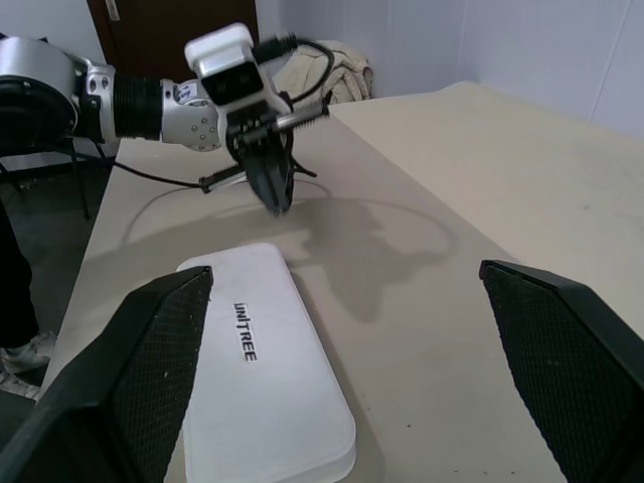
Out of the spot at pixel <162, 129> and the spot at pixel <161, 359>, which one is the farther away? The spot at pixel <162, 129>
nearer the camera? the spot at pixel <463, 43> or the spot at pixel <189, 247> The spot at pixel <189, 247>
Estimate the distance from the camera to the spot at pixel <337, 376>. Approx. 25.4 centimetres
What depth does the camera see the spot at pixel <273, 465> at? Approx. 19.5 centimetres
